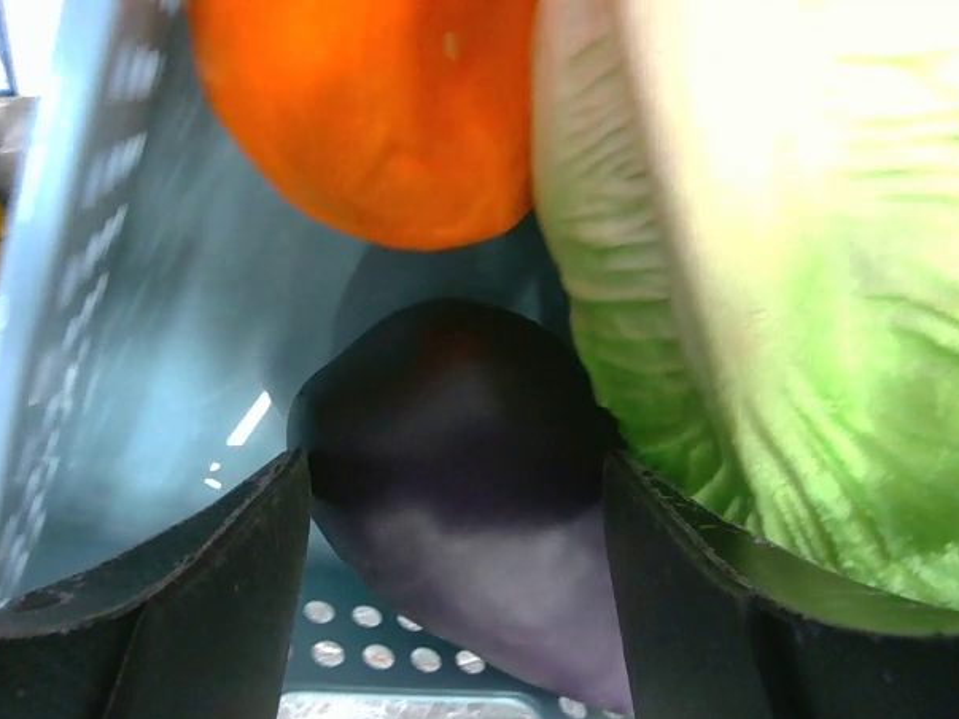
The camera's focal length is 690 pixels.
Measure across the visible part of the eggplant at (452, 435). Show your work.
Real size ≈ 7.6 cm
Edge pixels: (445, 299), (464, 647)
Size in the image = sqrt((464 - 445)^2 + (647 - 299)^2) = 349 px
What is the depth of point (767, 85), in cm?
8.8
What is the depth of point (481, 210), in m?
0.127
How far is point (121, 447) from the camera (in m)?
0.179
